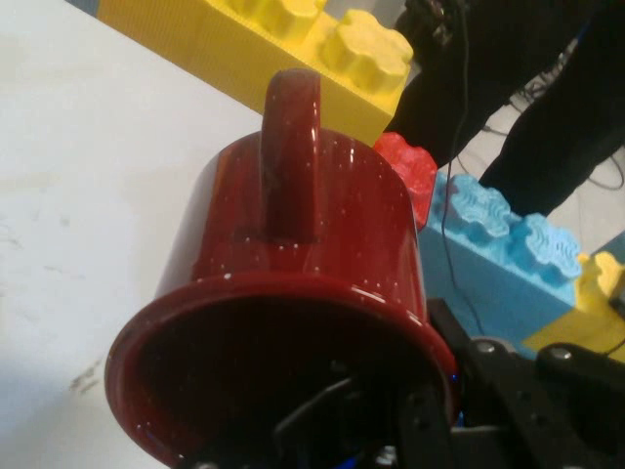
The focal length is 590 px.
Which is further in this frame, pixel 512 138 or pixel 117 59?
pixel 512 138

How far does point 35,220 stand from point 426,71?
2.402ft

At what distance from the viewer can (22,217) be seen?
412 millimetres

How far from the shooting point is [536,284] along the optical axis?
100.1cm

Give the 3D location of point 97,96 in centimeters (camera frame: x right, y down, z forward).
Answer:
(-18.3, -11.6, 50.4)

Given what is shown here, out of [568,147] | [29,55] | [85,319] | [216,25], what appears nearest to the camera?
[85,319]

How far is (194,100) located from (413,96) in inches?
21.37

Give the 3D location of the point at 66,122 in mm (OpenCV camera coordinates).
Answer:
(-196, -89, 474)

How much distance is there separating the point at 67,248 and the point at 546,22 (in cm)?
71.7

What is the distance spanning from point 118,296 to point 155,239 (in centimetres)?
5.6

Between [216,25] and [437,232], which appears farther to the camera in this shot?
[437,232]

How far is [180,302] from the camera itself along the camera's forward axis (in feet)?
0.411

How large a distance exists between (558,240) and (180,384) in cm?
97.8

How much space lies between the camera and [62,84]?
495 mm

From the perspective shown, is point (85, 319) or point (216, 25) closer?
point (85, 319)

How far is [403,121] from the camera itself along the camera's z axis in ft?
3.383

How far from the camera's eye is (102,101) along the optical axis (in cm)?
50.3

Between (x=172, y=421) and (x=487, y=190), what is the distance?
3.064ft

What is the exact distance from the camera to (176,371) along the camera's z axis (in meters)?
0.176

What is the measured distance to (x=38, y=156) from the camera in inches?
17.54

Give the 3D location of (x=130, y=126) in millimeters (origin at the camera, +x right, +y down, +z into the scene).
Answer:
(-154, -90, 500)

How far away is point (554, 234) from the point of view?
3.409 ft

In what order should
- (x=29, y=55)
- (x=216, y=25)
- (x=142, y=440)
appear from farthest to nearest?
(x=216, y=25) → (x=29, y=55) → (x=142, y=440)
